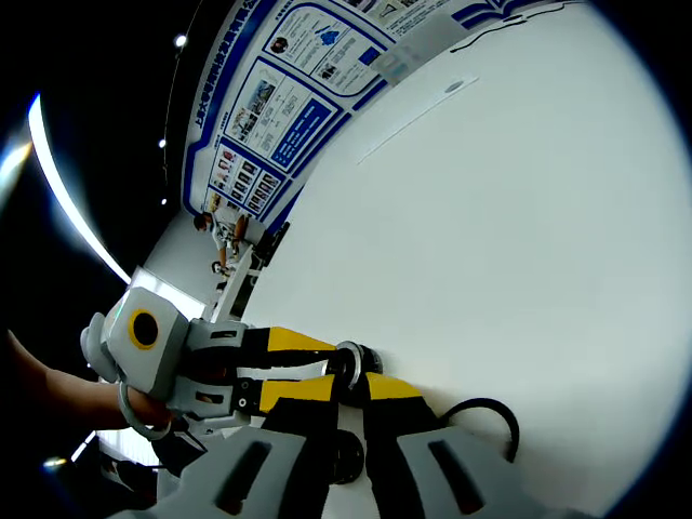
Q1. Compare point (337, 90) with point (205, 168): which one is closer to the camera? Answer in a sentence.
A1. I'd say point (337, 90).

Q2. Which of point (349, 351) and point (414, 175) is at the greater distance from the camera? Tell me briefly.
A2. Point (414, 175), I'd say.

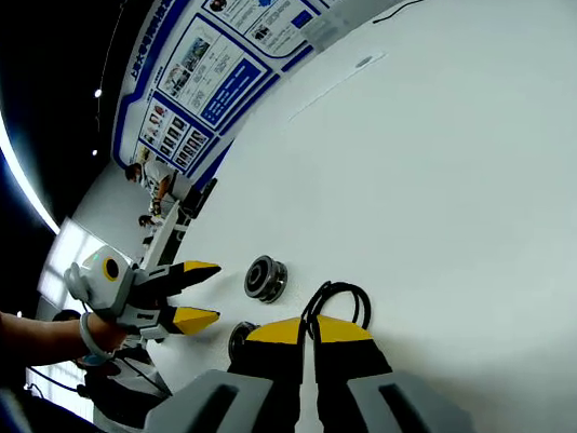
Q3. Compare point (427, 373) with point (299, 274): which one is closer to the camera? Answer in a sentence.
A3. I'd say point (427, 373).

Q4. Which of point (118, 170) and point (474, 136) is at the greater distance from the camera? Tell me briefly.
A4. Point (118, 170), I'd say.

